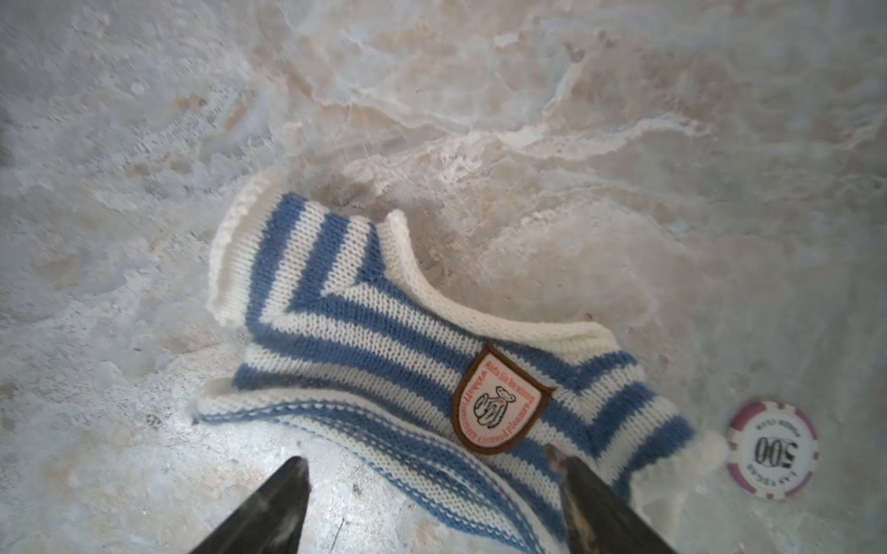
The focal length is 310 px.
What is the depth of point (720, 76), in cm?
13.6
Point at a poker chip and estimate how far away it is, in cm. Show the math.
Location: (771, 435)
Edge pixels: (772, 401), (774, 499)
Size in the image = sqrt((774 - 772)**2 + (499 - 401)**2) = 98 px
Real size ~ 4.1 cm
Distance from the camera = focal length * real size / size in the image = 310 * 4.1 / 98 = 13.0 cm
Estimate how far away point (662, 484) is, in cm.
10.5
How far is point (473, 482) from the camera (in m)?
0.117
